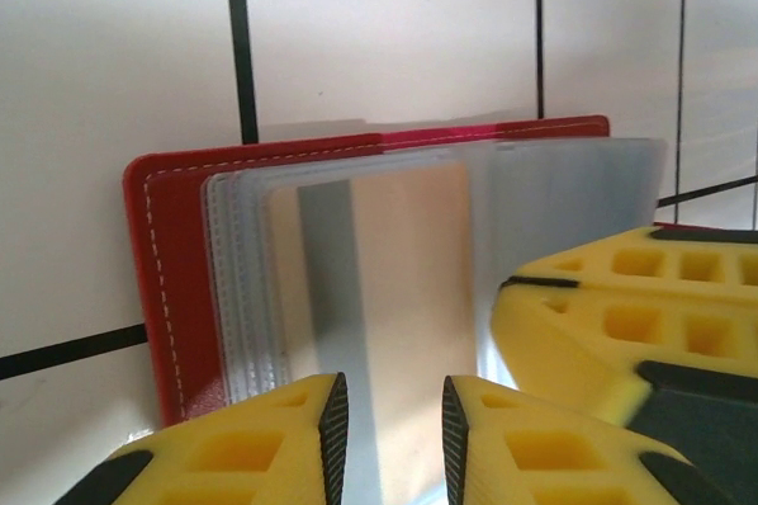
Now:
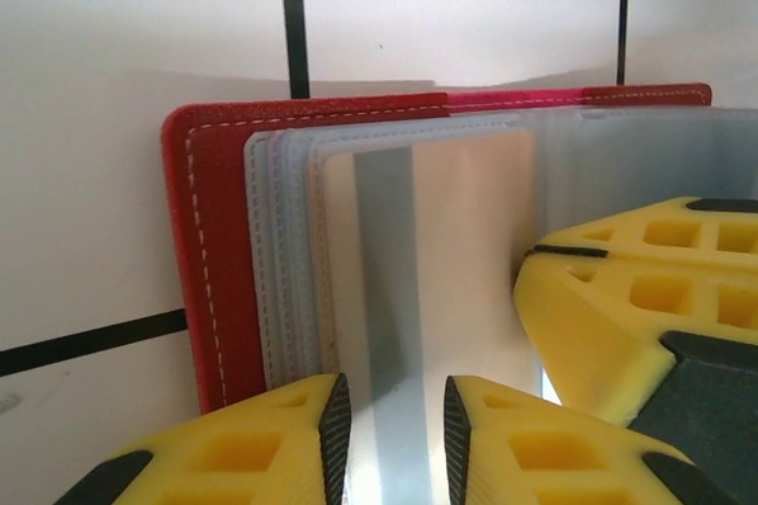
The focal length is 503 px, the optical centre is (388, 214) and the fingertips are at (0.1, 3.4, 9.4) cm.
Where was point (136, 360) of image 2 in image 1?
[101, 371]
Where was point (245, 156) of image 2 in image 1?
[203, 194]
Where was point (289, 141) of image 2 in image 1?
[246, 179]
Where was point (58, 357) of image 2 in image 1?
[33, 367]
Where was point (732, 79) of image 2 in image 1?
[644, 110]
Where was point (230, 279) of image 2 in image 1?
[185, 301]
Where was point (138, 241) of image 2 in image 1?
[100, 268]
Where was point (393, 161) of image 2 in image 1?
[335, 194]
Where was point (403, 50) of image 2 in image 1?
[340, 96]
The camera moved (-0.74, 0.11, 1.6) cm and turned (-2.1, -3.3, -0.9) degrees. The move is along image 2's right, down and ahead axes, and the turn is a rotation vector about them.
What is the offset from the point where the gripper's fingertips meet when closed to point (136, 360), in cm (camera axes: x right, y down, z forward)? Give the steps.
Match in image 1: (101, 371)
Lens distortion: small
With the camera's turn undone = (101, 371) rotated by (2.1, 3.3, 0.9) degrees = (139, 342)
Parallax in y = 342 − 360 = -18 px
Pixels from centre = 342 − 214 = 128 px
Depth = (focal length × move down − pixels from centre × move ahead) / parallax = (503 × 0.11 − 128 × 1.6) / (-18) = (55.33 − 204.8) / (-18) = -149.47 / (-18) = 8.3 cm
Right of the camera = (x − centre x) × depth / focal length = (136 − 388) × 8.3 / 503 = -4.2 cm
Down from the camera = (y − centre y) × depth / focal length = (360 − 214) × 8.3 / 503 = 2.4 cm
From the fingertips = (right, down, depth) − fingertips = (-4.2, 2.4, 8.3) − (0.1, 3.4, 9.4) = (-4.3, -1.0, -1.1) cm
Between the fingers? maybe
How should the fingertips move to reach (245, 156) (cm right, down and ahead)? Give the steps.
Match in image 1: (203, 194)
Lens distortion: small
With the camera's turn undone = (203, 194) rotated by (2.1, 3.3, 0.9) degrees = (235, 173)
Parallax in y = 173 − 156 = 17 px
Pixels from centre = 173 − 214 = -41 px
Depth = (focal length × move down − pixels from centre × move ahead) / parallax = (503 × 0.11 − (-41) × 1.6) / 17 = (55.33 − (-65.6)) / 17 = 120.93 / 17 = 7.1 cm
Right of the camera = (x − centre x) × depth / focal length = (245 − 388) × 7.1 / 503 = -2.0 cm
Down from the camera = (y − centre y) × depth / focal length = (156 − 214) × 7.1 / 503 = -0.8 cm
From the fingertips = (right, down, depth) − fingertips = (-2.0, -0.8, 7.1) − (0.1, 3.4, 9.4) = (-2.1, -4.2, -2.3) cm
Between the fingers? no
